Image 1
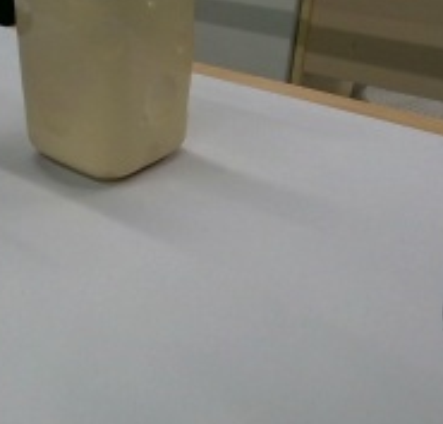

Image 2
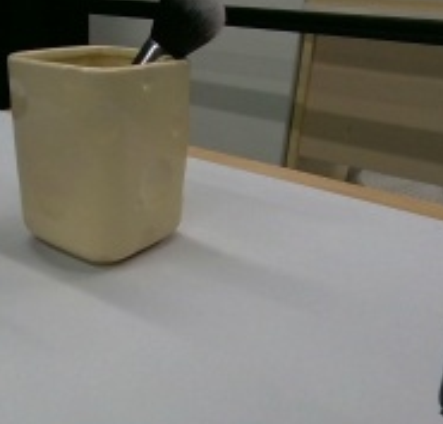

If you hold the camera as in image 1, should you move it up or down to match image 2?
up

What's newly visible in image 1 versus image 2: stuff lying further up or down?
down

